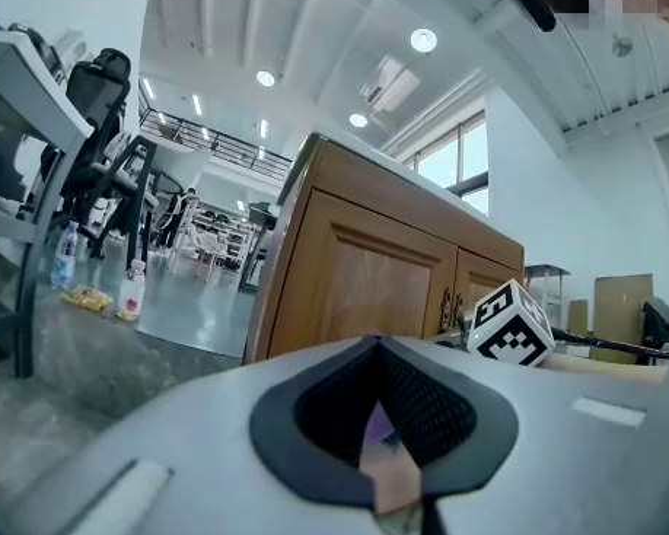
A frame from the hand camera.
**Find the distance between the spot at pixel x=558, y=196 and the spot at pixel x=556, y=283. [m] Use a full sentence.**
The spot at pixel x=556, y=283 lies at a distance from the spot at pixel x=558, y=196 of about 1.20 metres.

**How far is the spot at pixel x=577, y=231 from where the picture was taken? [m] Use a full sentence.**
The distance from the camera to the spot at pixel x=577, y=231 is 1.58 metres.

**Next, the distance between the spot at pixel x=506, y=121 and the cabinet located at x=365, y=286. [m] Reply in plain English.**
Straight-line distance, the spot at pixel x=506, y=121 to the cabinet located at x=365, y=286: 4.44 metres.

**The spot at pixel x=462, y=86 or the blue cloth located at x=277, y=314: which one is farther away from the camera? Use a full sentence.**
There isn't a blue cloth in this view.

